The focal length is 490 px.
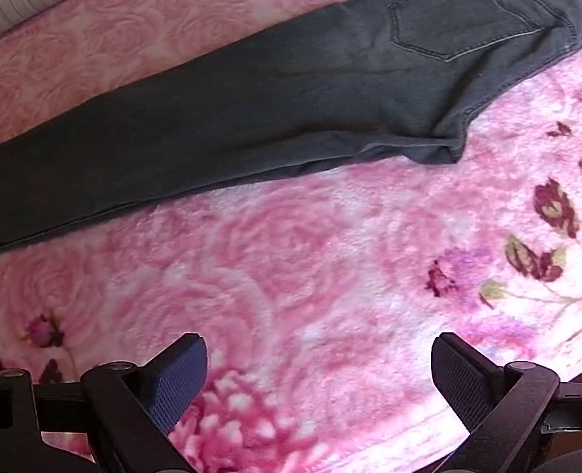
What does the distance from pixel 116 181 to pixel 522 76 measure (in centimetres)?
44.0

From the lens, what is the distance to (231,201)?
45.8cm

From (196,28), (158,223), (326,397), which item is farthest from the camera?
(196,28)

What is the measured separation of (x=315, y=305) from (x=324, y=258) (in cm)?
4.2

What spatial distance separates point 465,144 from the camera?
0.437m

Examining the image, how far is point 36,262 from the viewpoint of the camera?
0.467 m

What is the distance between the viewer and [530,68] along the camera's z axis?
44.6cm

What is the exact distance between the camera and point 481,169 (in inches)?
16.82

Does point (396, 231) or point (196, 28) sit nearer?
point (396, 231)

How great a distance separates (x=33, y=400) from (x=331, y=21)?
55.5 cm

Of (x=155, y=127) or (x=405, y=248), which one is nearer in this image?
(x=405, y=248)

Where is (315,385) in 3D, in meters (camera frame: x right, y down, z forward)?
(0.018, 0.115, 0.367)

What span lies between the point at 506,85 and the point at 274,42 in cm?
26.9

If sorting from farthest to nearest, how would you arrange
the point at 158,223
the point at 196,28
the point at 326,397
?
the point at 196,28 > the point at 158,223 > the point at 326,397

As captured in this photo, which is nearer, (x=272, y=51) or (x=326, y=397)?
(x=326, y=397)

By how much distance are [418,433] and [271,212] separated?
0.230 m

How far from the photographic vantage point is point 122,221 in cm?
47.2

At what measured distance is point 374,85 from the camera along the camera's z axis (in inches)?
19.03

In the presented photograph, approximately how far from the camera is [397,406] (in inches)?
13.81

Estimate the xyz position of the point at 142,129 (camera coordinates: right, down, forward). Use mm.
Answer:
(-167, -118, 517)

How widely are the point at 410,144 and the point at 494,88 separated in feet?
0.385

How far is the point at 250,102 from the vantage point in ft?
1.662

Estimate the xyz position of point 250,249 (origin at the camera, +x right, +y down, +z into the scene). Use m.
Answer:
(-0.036, 0.012, 0.432)
